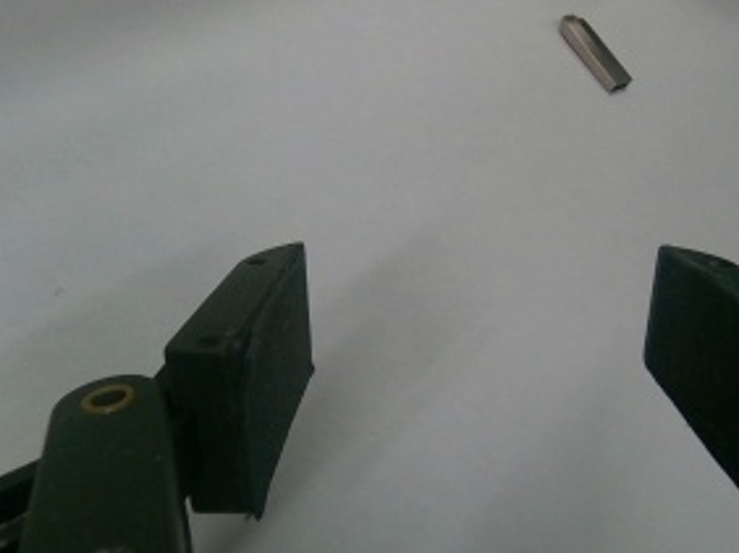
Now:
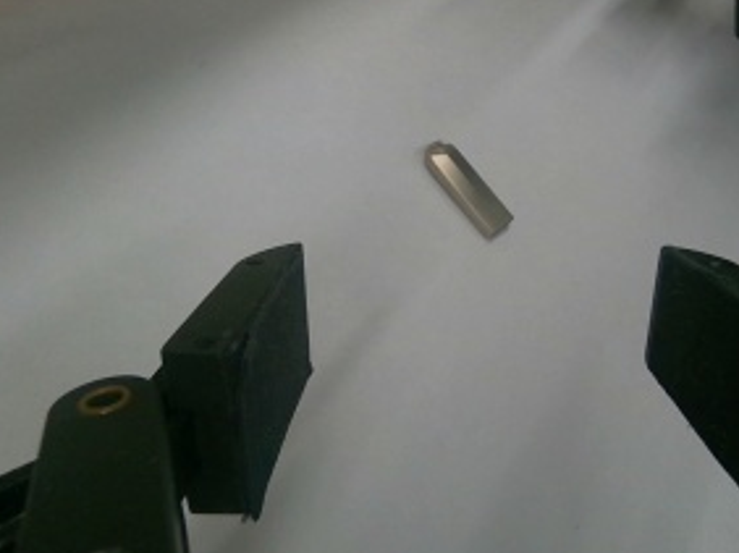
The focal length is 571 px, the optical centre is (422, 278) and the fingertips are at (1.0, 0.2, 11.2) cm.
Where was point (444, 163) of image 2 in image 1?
[577, 29]
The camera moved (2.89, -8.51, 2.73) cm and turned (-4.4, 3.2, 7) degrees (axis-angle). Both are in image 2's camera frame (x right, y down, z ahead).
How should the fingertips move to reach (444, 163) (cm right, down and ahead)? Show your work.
In image 1: (577, 29)
Lens distortion: small
With the camera's turn undone = (577, 29) rotated by (4.4, -3.2, -7) degrees = (514, -37)
Shift in y = -37 - 163 = -200 px
Pixels from centre = -37 - 278 = -315 px
Depth = (focal length * move down - pixels from centre * move ahead) / shift = (571 * (-8.51) - (-315) * 2.73) / (-200) = (-4859.21 - (-859.95)) / (-200) = -3999.26 / (-200) = 20.0 cm
Right of the camera = (x - centre x) * depth / focal length = (444 - 422) * 20.0 / 571 = 0.8 cm
Down from the camera = (y - centre y) * depth / focal length = (163 - 278) * 20.0 / 571 = -4.0 cm
Offset = (right, down, depth) - fingertips = (0.8, -4.0, 20.0) - (1.0, 0.2, 11.2) = (-0.2, -4.2, 8.8) cm
Between the fingers? no
